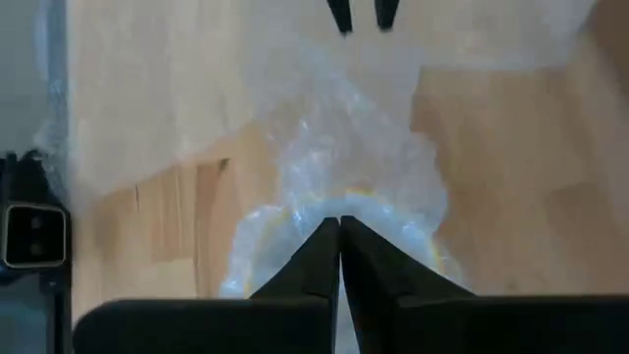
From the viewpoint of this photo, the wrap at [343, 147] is 24 centimetres away.
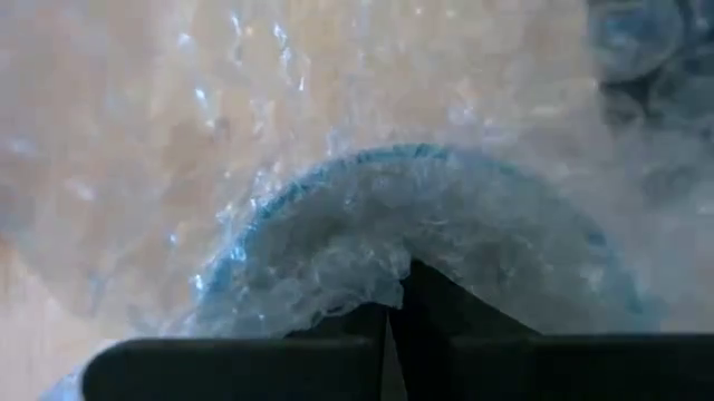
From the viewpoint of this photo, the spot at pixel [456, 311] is 7 centimetres away.
